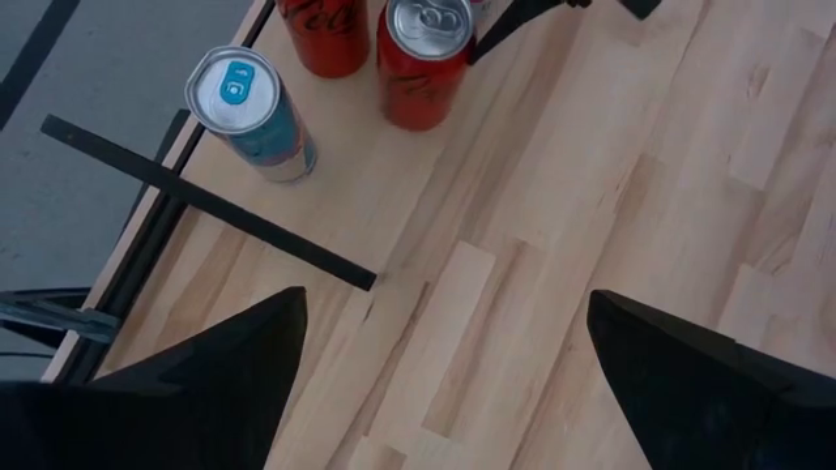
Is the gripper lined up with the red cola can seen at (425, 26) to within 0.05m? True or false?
False.
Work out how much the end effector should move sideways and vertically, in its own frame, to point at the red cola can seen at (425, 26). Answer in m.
Left: 0.008m, up: 0.089m.
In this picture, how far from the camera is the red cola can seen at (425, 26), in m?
0.254m.
